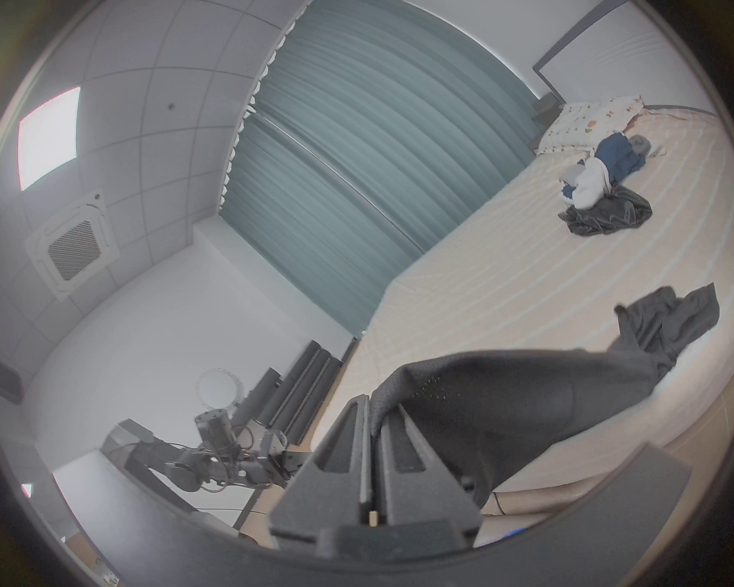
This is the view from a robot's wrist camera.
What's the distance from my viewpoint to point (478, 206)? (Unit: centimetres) The depth is 147.4 centimetres.
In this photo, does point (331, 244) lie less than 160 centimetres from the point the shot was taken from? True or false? False.
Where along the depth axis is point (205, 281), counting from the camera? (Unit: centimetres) Close to 226.5 centimetres.
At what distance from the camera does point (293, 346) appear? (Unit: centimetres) 259.7 centimetres, roughly.
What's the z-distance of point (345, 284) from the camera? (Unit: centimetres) Estimated at 248.1 centimetres.
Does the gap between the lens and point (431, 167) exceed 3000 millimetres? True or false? False.
